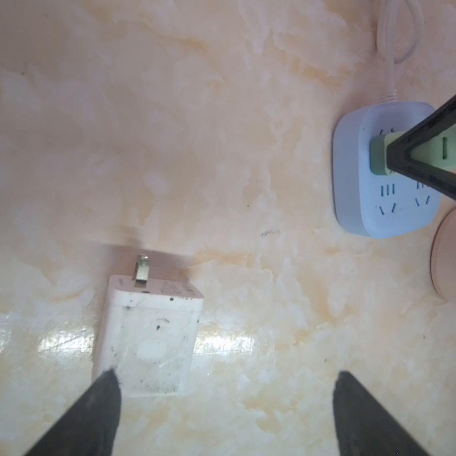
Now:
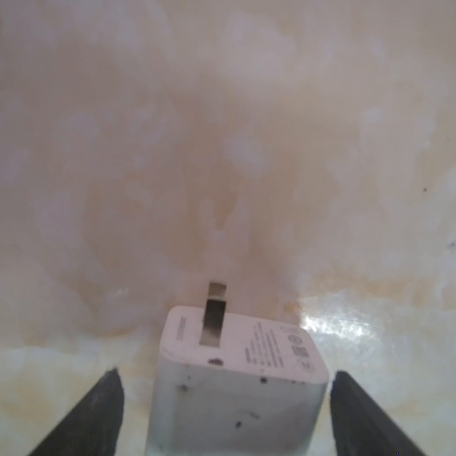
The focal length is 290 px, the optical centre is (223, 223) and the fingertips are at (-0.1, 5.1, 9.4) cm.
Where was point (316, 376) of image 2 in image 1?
[198, 296]
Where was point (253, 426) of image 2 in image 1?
[166, 327]
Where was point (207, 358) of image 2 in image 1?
[141, 290]
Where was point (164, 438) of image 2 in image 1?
[115, 341]
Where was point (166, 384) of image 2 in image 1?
[117, 306]
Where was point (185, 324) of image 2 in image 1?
[122, 281]
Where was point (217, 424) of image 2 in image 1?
[146, 328]
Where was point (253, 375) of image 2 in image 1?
[166, 297]
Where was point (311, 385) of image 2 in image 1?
[196, 300]
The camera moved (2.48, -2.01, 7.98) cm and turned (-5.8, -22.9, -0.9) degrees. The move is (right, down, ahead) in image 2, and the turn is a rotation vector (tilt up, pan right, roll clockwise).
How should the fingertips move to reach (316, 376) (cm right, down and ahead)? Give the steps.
In image 1: (198, 296)
Lens distortion: small
Corrected for the turn = (198, 296) rotated by (5.8, 22.9, 0.9) degrees = (315, 268)
Disparity in y = 268 - 376 = -108 px
Pixels from centre = 268 - 223 = 45 px
Depth = (focal length * move down - pixels from centre * move ahead) / disparity = (290 * (-2.01) - 45 * 7.98) / (-108) = (-582.9 - 359.1) / (-108) = -942 / (-108) = 8.7 cm
Right of the camera ≈ 2.8 cm
Down from the camera ≈ 4.3 cm
Offset = (right, down, depth) - fingertips = (2.8, 4.3, 8.7) - (-0.1, 5.1, 9.4) = (2.9, -0.8, -0.7) cm
Is that point where the fingertips would close? maybe
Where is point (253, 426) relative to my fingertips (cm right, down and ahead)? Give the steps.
In image 1: (166, 327)
Lens distortion: small
Corrected for the turn = (166, 327) rotated by (5.8, 22.9, 0.9) degrees = (282, 295)
Disparity in y = 295 - 426 = -131 px
Pixels from centre = 295 - 223 = 72 px
Depth = (focal length * move down - pixels from centre * move ahead) / disparity = (290 * (-2.01) - 72 * 7.98) / (-131) = (-582.9 - 574.56) / (-131) = -1157.46 / (-131) = 8.8 cm
Right of the camera ≈ 0.9 cm
Down from the camera ≈ 5.8 cm
Offset = (right, down, depth) - fingertips = (0.9, 5.8, 8.8) - (-0.1, 5.1, 9.4) = (1.0, 0.7, -0.6) cm
Is that point where the fingertips would close? yes
